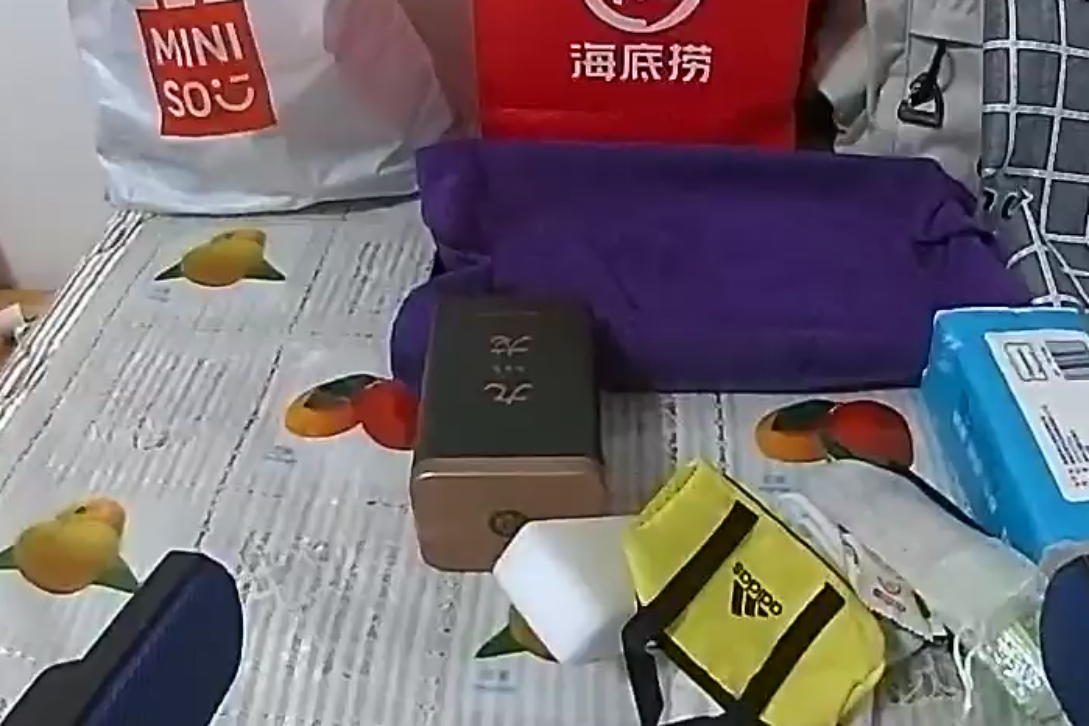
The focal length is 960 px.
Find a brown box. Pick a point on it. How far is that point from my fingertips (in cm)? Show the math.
Where the fingertips would meet: pixel (641, 537), depth ≈ 13.1 cm
Brown box: pixel (513, 438), depth ≈ 38.9 cm
Forward = object depth − fingertip depth = 38.9 − 13.1 = 25.8 cm
Right of the fingertips ≈ -5.3 cm
Down from the fingertips ≈ 2.7 cm
Distance = √(forward² + right² + down²) = √(25.8² + (-5.3)² + 2.7²) = 26.5 cm
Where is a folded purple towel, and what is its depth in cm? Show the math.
Location: (708, 259)
Edges: (433, 263), (1013, 273)
Span in pixels = √((1013 − 433)² + (273 − 263)²) = 580 px
True span ≈ 34.7 cm
Depth = focal length × true span ÷ span in pixels = 960 × 34.7 ÷ 580 = 57.4 cm
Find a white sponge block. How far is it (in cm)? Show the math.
Location: (563, 589)
Edges: (559, 518), (568, 663)
Span in pixels = √((568 − 559)² + (663 − 518)²) = 145 px
True span ≈ 5.3 cm
Depth = focal length × true span ÷ span in pixels = 960 × 5.3 ÷ 145 = 35.1 cm
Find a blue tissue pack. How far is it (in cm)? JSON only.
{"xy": [1058, 430], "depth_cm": 41.0}
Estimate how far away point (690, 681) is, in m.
0.338
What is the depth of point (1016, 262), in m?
0.569
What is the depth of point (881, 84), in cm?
67.1
